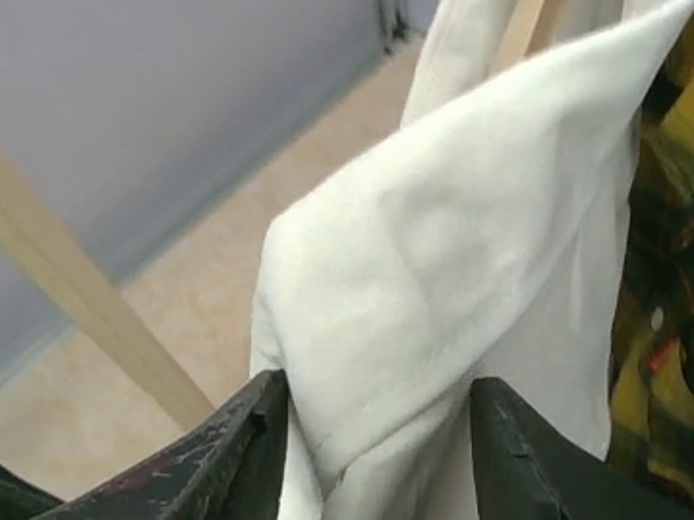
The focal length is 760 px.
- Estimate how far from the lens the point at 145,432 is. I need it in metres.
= 0.689
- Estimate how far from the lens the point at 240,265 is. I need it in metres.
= 0.775
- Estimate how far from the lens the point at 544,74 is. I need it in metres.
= 0.139
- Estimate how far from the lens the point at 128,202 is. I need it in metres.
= 0.827
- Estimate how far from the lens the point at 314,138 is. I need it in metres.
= 0.861
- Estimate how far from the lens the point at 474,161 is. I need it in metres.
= 0.138
